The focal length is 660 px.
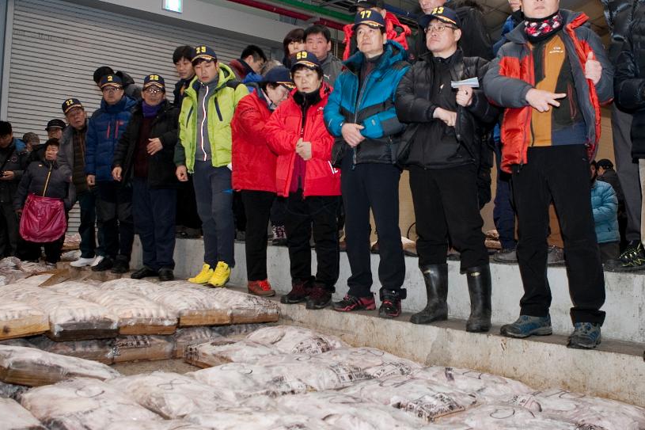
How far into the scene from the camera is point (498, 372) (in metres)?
3.31

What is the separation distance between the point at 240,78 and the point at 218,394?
493 cm

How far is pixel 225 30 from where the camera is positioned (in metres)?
12.5

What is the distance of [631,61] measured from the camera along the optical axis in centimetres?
294

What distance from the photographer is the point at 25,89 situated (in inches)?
428

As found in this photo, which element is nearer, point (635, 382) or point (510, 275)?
point (635, 382)

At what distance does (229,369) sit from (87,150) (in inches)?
175

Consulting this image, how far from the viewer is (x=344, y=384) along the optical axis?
3.08m

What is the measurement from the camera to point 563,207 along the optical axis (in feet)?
10.2

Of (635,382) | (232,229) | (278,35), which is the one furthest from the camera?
(278,35)

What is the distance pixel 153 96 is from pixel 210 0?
696 cm

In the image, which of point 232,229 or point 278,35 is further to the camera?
point 278,35

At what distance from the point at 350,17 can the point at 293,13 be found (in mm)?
1201

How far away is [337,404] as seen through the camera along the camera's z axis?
2585 millimetres

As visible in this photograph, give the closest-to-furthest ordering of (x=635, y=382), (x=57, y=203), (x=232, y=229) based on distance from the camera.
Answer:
(x=635, y=382)
(x=232, y=229)
(x=57, y=203)

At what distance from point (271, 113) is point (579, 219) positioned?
8.60 ft

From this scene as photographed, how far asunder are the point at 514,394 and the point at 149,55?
35.5 ft

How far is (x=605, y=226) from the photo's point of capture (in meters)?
4.68

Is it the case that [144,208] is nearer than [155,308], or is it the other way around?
[155,308]

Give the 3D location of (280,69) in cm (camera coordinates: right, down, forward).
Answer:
(-32, -112, 508)

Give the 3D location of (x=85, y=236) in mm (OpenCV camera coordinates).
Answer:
(-2499, 217, 7316)

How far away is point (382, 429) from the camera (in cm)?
239

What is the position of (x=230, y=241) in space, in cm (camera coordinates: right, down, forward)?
(-73, 21, 545)
